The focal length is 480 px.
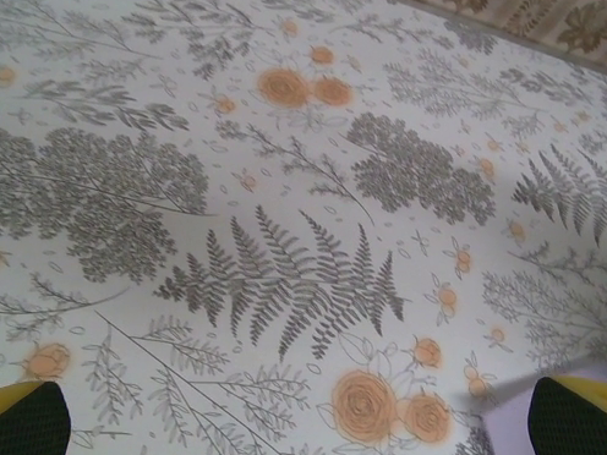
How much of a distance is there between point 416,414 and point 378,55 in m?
0.297

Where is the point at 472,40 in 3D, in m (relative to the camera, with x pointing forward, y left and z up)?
(0.476, -0.168, 0.185)

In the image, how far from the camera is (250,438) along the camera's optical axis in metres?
0.253

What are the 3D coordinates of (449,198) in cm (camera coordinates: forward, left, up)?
(37.2, -11.3, 2.2)

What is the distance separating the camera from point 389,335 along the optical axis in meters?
0.305

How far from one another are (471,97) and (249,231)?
0.844ft

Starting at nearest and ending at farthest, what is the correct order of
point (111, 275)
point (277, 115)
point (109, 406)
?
point (109, 406), point (111, 275), point (277, 115)

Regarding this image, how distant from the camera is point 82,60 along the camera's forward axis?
0.330 m

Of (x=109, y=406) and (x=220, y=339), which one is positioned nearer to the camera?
(x=109, y=406)

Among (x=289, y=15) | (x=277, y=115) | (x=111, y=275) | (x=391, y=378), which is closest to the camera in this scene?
(x=111, y=275)

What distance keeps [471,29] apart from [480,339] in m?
0.324

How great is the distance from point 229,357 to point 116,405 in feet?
0.208

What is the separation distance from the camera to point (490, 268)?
0.353 metres

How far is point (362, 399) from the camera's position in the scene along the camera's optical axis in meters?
0.281

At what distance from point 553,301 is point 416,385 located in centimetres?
13.8

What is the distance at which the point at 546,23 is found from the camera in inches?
20.40

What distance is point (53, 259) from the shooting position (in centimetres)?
26.4

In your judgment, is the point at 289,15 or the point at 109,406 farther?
the point at 289,15

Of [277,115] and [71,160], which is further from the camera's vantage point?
[277,115]

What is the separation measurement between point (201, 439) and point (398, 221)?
0.196m

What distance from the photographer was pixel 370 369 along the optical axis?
0.953 feet

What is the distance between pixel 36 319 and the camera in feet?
0.812

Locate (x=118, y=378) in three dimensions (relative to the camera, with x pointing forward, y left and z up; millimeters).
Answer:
(247, 98, -80)
